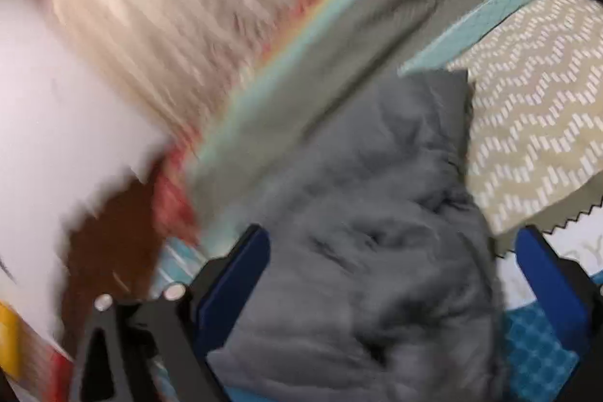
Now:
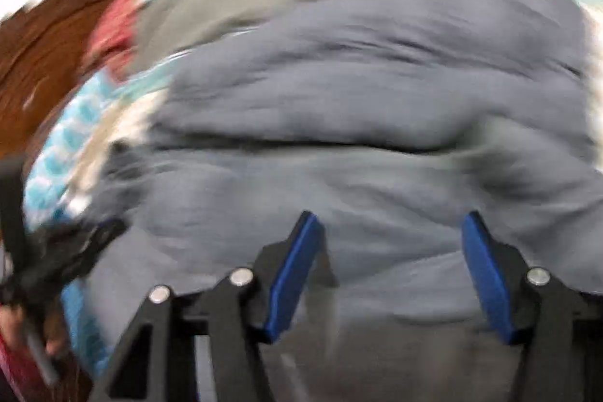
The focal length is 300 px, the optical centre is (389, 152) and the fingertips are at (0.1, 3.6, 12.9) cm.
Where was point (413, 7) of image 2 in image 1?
[343, 145]
